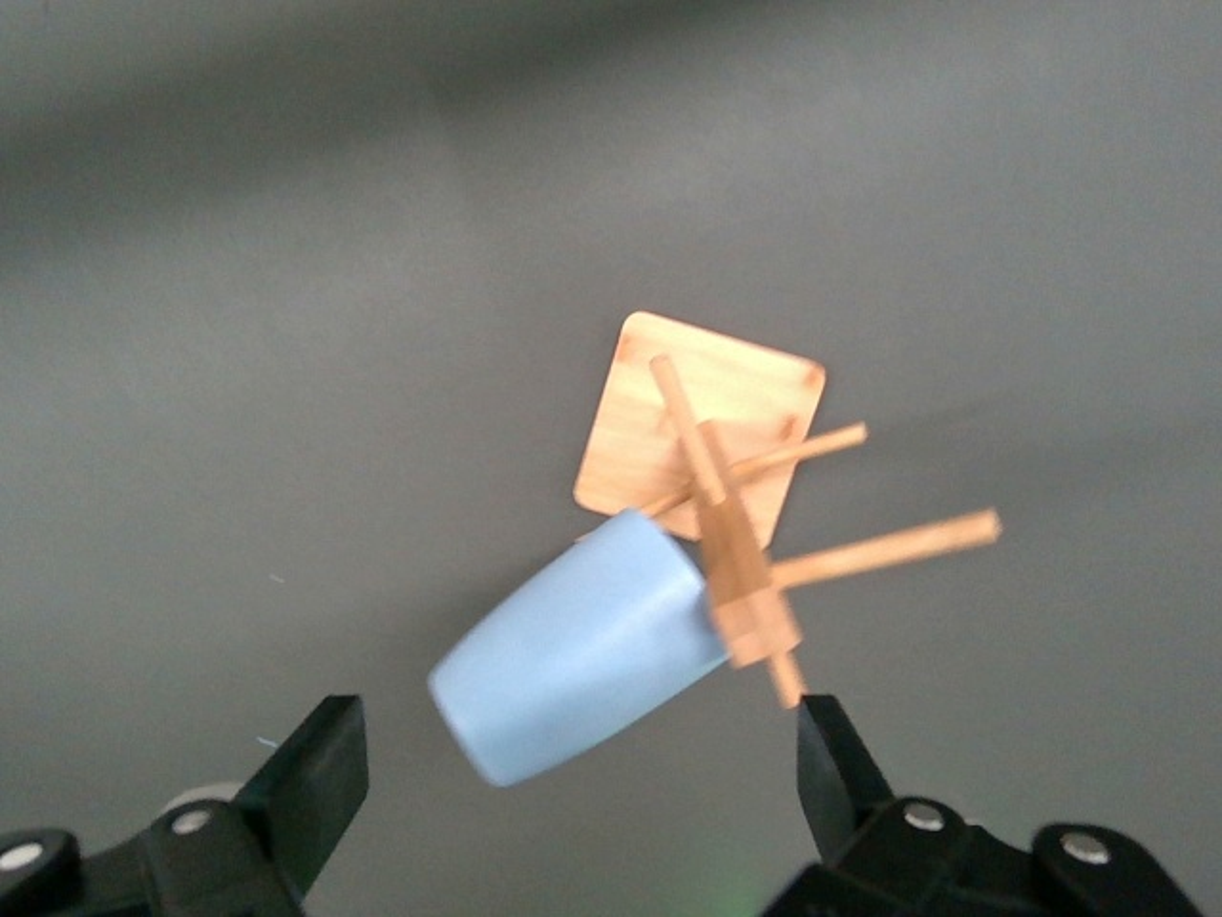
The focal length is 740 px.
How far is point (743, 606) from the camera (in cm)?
26.0
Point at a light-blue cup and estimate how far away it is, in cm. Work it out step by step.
Pixel: (604, 635)
Edge pixels: (454, 732), (697, 570)
Span in the image = √((697 - 454)² + (732 - 570)²) = 292 px
Physical span ≈ 10.8 cm
Depth = focal length × physical span / span in the image = 740 × 10.8 / 292 = 27.4 cm
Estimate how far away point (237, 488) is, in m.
0.621
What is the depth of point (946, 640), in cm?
61.7
